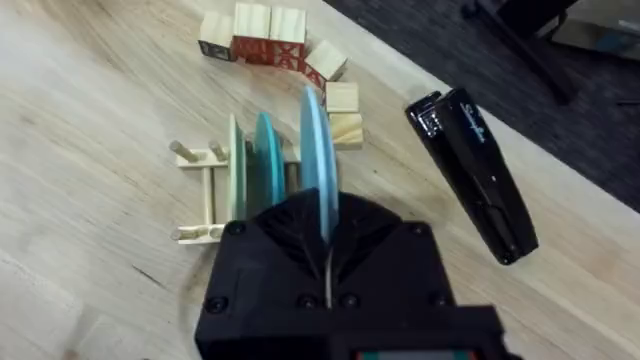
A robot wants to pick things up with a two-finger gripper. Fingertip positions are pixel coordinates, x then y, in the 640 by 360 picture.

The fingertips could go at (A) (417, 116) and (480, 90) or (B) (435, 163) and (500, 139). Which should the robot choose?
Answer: B

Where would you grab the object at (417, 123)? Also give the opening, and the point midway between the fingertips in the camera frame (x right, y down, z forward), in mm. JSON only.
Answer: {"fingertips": [[440, 175], [513, 160]], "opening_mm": 75, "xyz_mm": [143, -6, 342]}

